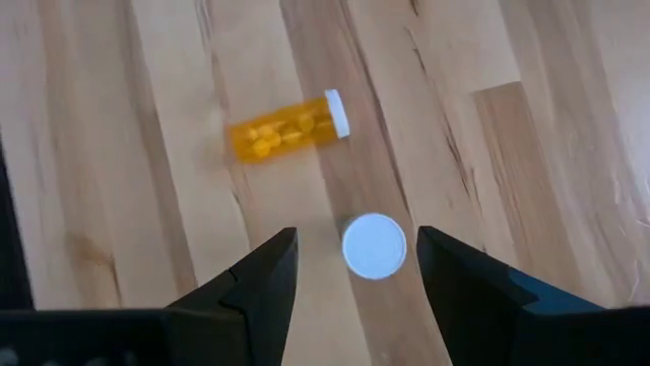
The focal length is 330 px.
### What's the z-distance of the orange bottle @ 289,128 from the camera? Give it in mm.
188 millimetres

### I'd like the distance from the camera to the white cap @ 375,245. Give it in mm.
134 millimetres

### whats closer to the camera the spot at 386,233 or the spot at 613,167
the spot at 386,233

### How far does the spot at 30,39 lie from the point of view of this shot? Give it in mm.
200 millimetres

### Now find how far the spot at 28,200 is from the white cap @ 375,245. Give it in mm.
209 millimetres

